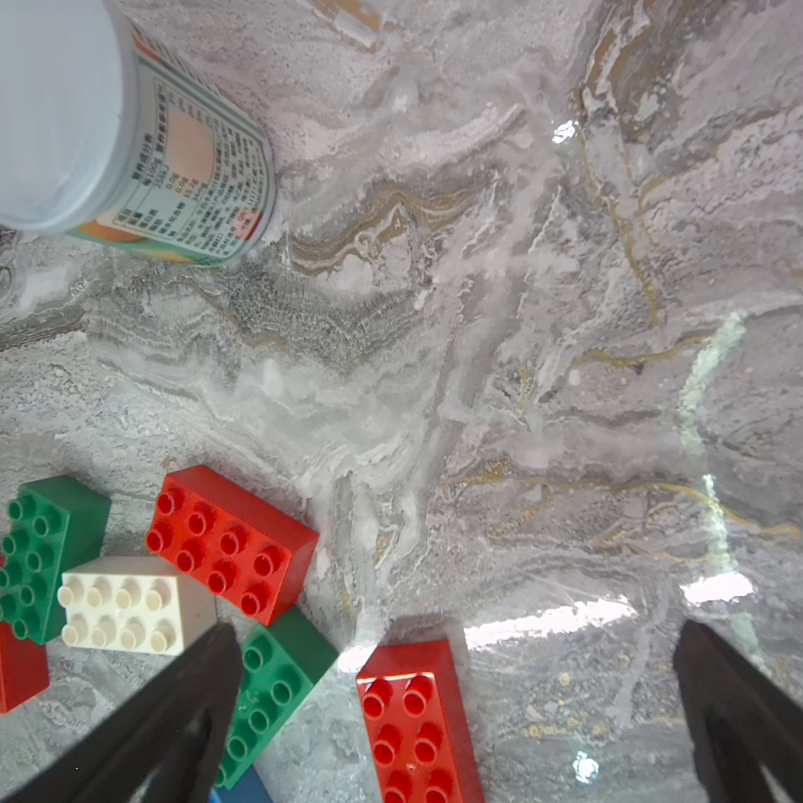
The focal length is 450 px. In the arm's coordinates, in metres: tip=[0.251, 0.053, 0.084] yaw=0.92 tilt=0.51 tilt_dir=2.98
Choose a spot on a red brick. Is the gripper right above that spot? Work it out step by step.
Red brick: pixel (416, 723)
Going straight down, the gripper lands at: (507, 537)
Offset right in the picture ~ -0.029 m
Offset up in the picture ~ -0.061 m
Picture right, in the arm's axes = (cos(yaw), sin(yaw)) = (cos(0.92), sin(0.92)) = (0.606, 0.796)
Picture up, in the arm's axes = (-sin(yaw), cos(yaw)) = (-0.796, 0.606)
Move = offset right * picture right + offset up * picture up = -0.029 * (0.606, 0.796) + (-0.061) * (-0.796, 0.606) = (0.031, -0.060) m
New position = tip + move = (0.251, 0.053) + (0.031, -0.060) = (0.282, -0.007) m
Length of the move = sqrt(0.031**2 + (-0.060)**2) = 0.068 m
Lined up (within 0.02 m)? 0.068 >= 0.02, so no
